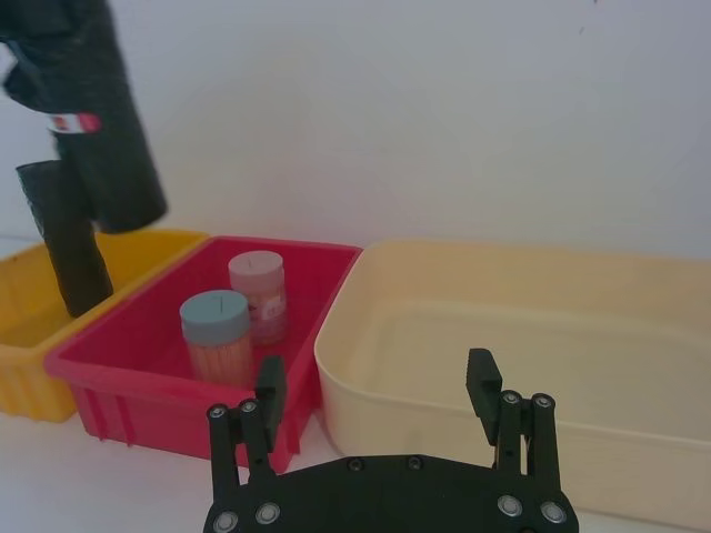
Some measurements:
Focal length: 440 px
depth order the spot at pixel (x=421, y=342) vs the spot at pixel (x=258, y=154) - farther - the spot at pixel (x=258, y=154)
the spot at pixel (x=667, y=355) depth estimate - 39 centimeters
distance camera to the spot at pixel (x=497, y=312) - 45 centimeters
